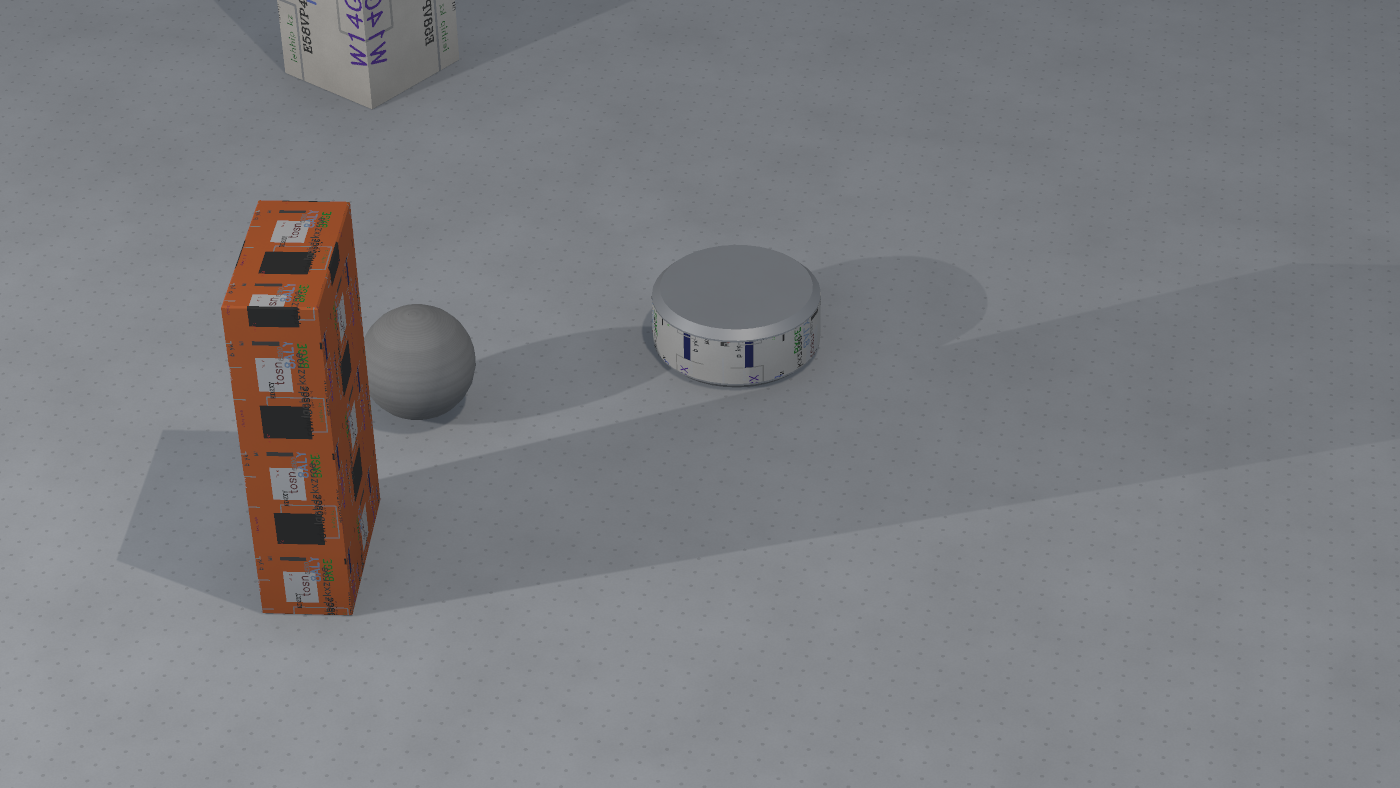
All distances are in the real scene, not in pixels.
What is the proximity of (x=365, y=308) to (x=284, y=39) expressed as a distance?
26.0 cm

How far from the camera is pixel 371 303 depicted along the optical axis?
146.7 cm

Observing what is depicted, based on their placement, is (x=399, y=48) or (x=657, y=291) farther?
(x=399, y=48)

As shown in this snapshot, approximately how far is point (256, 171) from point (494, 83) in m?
0.160

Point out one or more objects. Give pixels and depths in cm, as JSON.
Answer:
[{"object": "ball", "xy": [418, 361], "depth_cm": 134.5}, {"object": "box", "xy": [303, 405], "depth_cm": 119.4}]

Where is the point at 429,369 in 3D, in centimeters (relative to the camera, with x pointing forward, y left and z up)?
(134.7, 13.0, 1.2)

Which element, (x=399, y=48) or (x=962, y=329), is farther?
(x=399, y=48)

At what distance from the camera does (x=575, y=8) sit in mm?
1729

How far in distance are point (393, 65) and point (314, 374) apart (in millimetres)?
483

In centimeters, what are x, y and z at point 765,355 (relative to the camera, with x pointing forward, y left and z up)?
(138.8, -3.2, 1.9)

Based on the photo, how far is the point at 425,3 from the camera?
163.4 centimetres

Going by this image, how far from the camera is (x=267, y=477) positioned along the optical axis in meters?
1.218

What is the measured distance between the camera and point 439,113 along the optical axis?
5.338 feet

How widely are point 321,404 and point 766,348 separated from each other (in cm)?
27.4

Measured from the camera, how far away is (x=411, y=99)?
1641 mm

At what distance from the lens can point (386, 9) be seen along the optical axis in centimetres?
160.9

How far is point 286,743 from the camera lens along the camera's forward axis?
3.919ft

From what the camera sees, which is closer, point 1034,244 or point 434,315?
point 434,315
